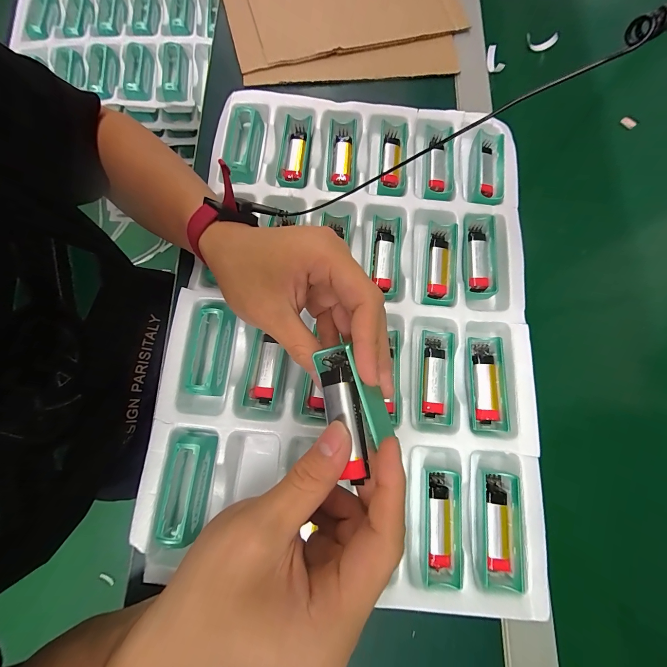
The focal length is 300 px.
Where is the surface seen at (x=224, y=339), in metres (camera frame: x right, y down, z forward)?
(-0.098, 0.005, 0.267)

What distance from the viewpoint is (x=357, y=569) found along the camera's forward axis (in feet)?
0.378

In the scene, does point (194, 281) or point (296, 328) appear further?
point (194, 281)

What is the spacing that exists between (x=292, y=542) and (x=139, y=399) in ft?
0.889

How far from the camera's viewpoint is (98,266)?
26.0 centimetres

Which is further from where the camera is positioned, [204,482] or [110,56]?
[110,56]

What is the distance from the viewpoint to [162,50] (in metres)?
0.413

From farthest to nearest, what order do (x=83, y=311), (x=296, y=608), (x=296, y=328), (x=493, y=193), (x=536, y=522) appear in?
(x=493, y=193)
(x=83, y=311)
(x=536, y=522)
(x=296, y=328)
(x=296, y=608)

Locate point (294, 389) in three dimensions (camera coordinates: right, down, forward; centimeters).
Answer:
(-3.3, 4.8, 25.6)

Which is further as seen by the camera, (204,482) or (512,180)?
(512,180)

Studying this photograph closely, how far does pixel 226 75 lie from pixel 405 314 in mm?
397

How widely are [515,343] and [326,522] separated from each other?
0.707 feet

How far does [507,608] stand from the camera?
217 mm

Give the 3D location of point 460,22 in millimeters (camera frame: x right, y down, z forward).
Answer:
(156, -381, 364)

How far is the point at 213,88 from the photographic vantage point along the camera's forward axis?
1.315 ft

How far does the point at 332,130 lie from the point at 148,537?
1.332 ft

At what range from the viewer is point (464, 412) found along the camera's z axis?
10.00 inches

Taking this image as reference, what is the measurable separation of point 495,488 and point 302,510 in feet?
0.633

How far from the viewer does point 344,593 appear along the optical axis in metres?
0.111

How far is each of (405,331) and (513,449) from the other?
0.426 ft

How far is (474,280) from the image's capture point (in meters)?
0.280

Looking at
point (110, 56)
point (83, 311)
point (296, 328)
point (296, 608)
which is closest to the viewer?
point (296, 608)

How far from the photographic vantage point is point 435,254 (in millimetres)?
287
